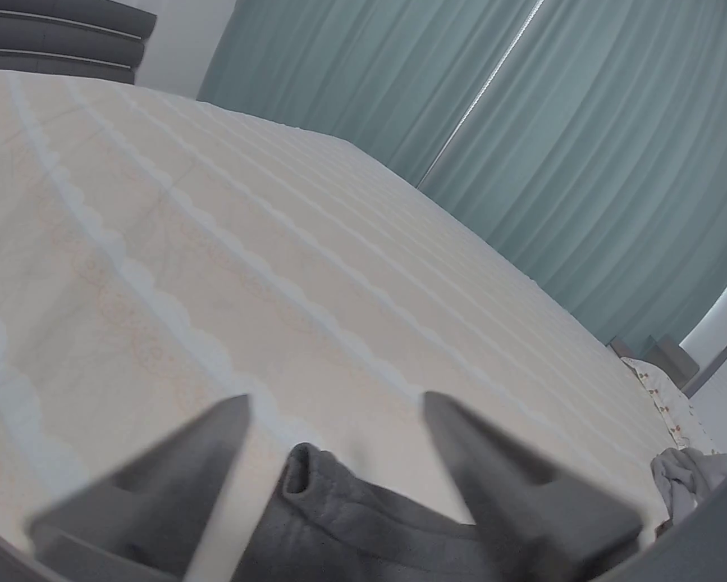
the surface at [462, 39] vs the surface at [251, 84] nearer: The surface at [462, 39].
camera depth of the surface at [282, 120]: 143.5 cm.
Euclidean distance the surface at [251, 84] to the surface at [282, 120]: 34.7 cm.
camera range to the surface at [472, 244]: 80.1 cm.
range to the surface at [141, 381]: 9.3 cm.
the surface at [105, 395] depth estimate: 8.0 cm.
